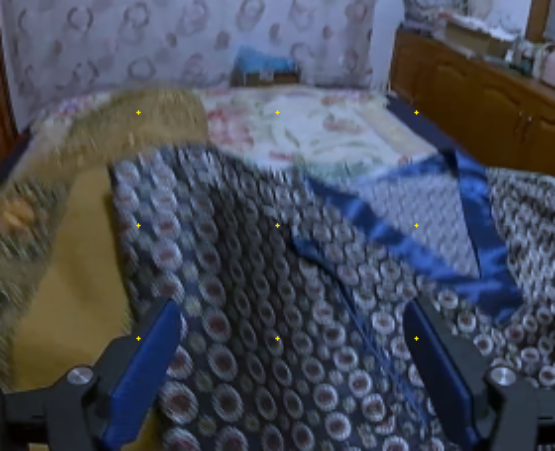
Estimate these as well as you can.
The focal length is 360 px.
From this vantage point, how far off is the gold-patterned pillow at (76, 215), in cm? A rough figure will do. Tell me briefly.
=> The depth of the gold-patterned pillow at (76, 215) is 20 cm.
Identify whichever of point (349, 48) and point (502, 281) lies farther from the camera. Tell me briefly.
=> Comparing point (502, 281) and point (349, 48), the more distant object is point (349, 48).
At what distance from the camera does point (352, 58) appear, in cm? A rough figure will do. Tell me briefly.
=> The camera sees point (352, 58) at a depth of 203 cm.
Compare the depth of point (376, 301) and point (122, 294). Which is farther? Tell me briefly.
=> Checking point (376, 301) against point (122, 294), the farther from the camera turns out to be point (376, 301).
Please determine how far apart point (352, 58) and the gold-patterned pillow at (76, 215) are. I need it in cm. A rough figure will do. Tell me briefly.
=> The gold-patterned pillow at (76, 215) lies at a distance from point (352, 58) of about 217 cm.
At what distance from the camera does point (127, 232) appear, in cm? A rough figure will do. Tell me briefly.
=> The camera is separated from point (127, 232) by 18 cm.
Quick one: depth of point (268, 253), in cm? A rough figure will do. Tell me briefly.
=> The estimated depth of point (268, 253) from the camera is 25 cm.
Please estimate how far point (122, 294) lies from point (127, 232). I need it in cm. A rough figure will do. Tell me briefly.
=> The 3D distance between point (122, 294) and point (127, 232) comes to 3 cm.
